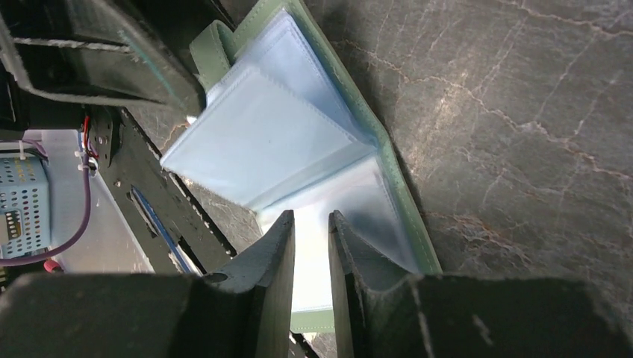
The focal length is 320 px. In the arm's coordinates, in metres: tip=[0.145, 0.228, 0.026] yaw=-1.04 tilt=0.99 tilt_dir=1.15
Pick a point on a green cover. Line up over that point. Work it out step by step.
Green cover: at (218, 45)
Where the gripper would land: (337, 209)
Offset right in the image ≈ -0.050 m
Offset up in the image ≈ 0.081 m
Image right, in the arm's axes = (cos(yaw), sin(yaw)) = (cos(-1.04), sin(-1.04)) = (0.506, -0.862)
Image up, in the arm's axes = (-sin(yaw), cos(yaw)) = (0.862, 0.506)
Move = offset right × image right + offset up × image up = -0.050 × (0.506, -0.862) + 0.081 × (0.862, 0.506) = (0.045, 0.084) m
Goal = tip + move = (0.145, 0.228) + (0.045, 0.084) = (0.190, 0.312) m
Distance to move = √(0.045² + 0.084²) = 0.095 m
Already lined up (within 0.02 m)? 0.095 ≥ 0.02, so no
